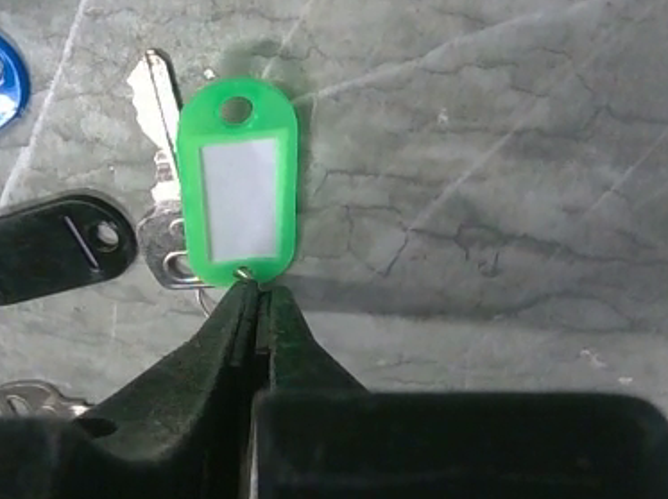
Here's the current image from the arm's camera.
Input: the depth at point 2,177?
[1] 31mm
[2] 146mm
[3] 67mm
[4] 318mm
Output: 2
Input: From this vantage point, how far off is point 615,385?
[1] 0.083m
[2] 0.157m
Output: 2
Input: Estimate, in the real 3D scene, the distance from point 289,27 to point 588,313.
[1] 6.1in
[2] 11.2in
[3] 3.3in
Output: 3
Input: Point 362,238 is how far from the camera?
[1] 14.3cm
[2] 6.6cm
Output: 1
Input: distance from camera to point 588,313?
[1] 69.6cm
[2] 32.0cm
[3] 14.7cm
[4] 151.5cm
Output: 3
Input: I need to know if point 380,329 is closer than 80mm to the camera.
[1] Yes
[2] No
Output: 2
